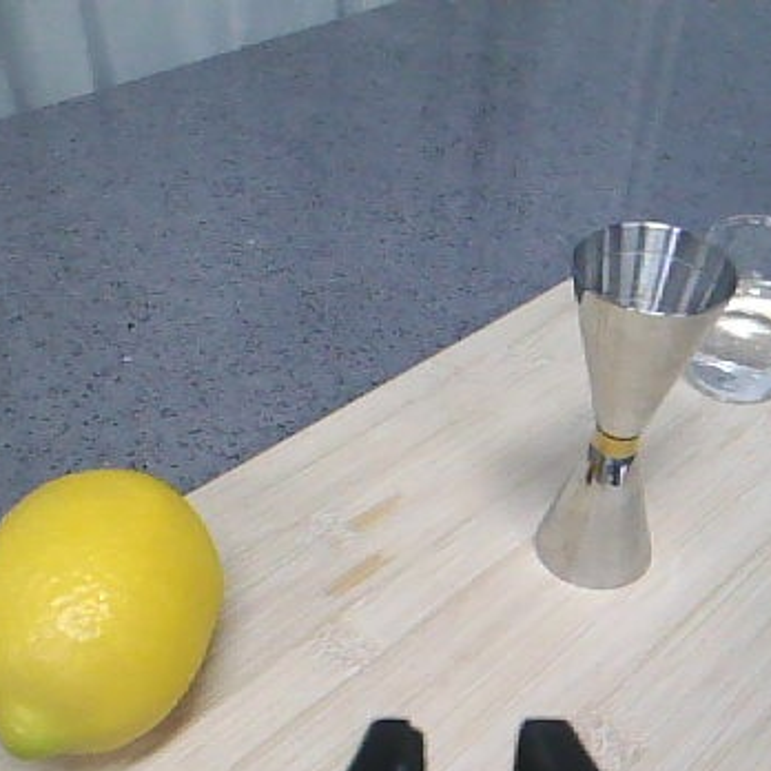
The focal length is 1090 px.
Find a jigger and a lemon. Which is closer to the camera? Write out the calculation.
Jigger: at (652, 282), depth ≈ 31.8 cm
Lemon: at (89, 597), depth ≈ 27.6 cm
Compare the depths: 27.6 < 31.8
Answer: lemon
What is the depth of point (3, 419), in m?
0.439
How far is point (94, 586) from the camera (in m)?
0.277
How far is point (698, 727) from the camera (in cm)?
33.3
